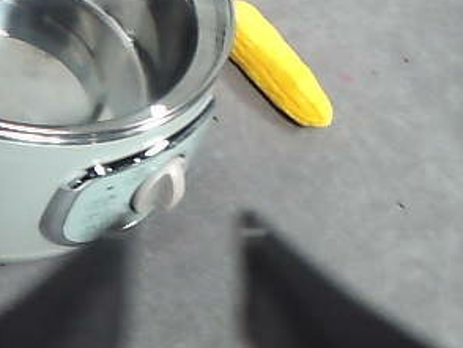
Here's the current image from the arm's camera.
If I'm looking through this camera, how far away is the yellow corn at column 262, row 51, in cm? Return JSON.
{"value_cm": 58.0}

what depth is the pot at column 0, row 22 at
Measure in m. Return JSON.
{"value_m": 0.488}

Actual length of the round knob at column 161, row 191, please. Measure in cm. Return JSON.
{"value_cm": 3.5}

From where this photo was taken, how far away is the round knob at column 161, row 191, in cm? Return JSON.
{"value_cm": 38.7}

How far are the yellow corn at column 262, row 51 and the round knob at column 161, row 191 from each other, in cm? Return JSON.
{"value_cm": 22.5}

